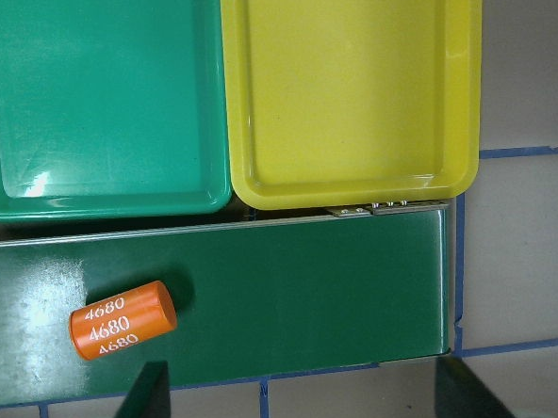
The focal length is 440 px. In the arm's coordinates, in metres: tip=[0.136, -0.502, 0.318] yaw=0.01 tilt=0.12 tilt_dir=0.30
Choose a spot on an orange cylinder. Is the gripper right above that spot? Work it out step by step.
Orange cylinder: at (138, 314)
Going straight down, the gripper lands at: (251, 252)
Gap right in the image ≈ -0.100 m
Gap up in the image ≈ -0.047 m
Image right, in the arm's axes = (cos(yaw), sin(yaw)) = (cos(0.01), sin(0.01)) = (1.000, 0.010)
Image up, in the arm's axes = (-sin(yaw), cos(yaw)) = (-0.010, 1.000)
Move = gap right · image right + gap up · image up = -0.100 · (1.000, 0.010) + (-0.047) · (-0.010, 1.000) = (-0.100, -0.048) m
Target = tip + move = (0.136, -0.502) + (-0.100, -0.048) = (0.036, -0.550) m
Distance to move = √((-0.100)² + (-0.048)²) = 0.111 m
Lined up (within 0.02 m)? 0.111 ≥ 0.02, so no
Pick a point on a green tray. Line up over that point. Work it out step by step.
Green tray: at (93, 88)
Going straight down, the gripper lands at: (251, 252)
Gap right in the image ≈ -0.149 m
Gap up in the image ≈ 0.162 m
Image right, in the arm's axes = (cos(yaw), sin(yaw)) = (cos(0.01), sin(0.01)) = (1.000, 0.010)
Image up, in the arm's axes = (-sin(yaw), cos(yaw)) = (-0.010, 1.000)
Move = gap right · image right + gap up · image up = -0.149 · (1.000, 0.010) + 0.162 · (-0.010, 1.000) = (-0.151, 0.161) m
Target = tip + move = (0.136, -0.502) + (-0.151, 0.161) = (-0.015, -0.341) m
Distance to move = √((-0.151)² + 0.161²) = 0.221 m
Lined up to begin with (within 0.02 m)? 0.221 ≥ 0.02, so no
